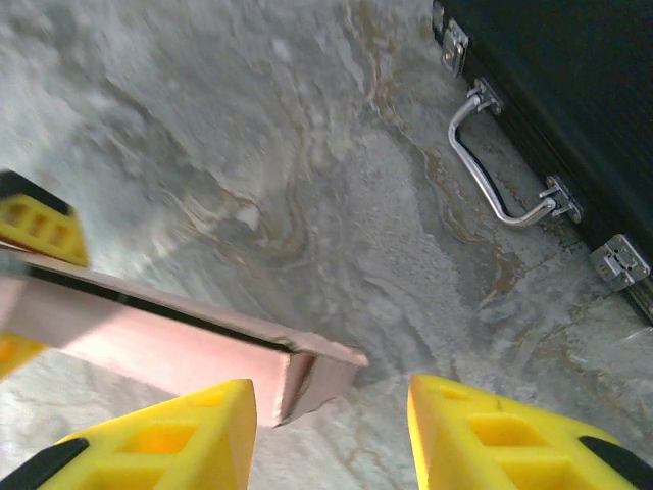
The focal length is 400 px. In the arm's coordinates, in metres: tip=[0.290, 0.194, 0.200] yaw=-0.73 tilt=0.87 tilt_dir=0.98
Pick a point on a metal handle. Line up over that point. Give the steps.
Metal handle: pixel (482, 99)
Spot straight below the gripper: (379, 411)
Offset right in the image ~ 0.092 m
Offset up in the image ~ 0.208 m
Image right, in the arm's axes = (cos(yaw), sin(yaw)) = (cos(-0.73), sin(-0.73)) = (0.745, -0.667)
Image up, in the arm's axes = (-sin(yaw), cos(yaw)) = (0.667, 0.745)
Move = offset right * image right + offset up * image up = 0.092 * (0.745, -0.667) + 0.208 * (0.667, 0.745) = (0.207, 0.094) m
Target = tip + move = (0.290, 0.194) + (0.207, 0.094) = (0.497, 0.288) m
Distance to move = sqrt(0.207**2 + 0.094**2) = 0.227 m
Lined up to begin with (within 0.02 m)? 0.227 >= 0.02, so no
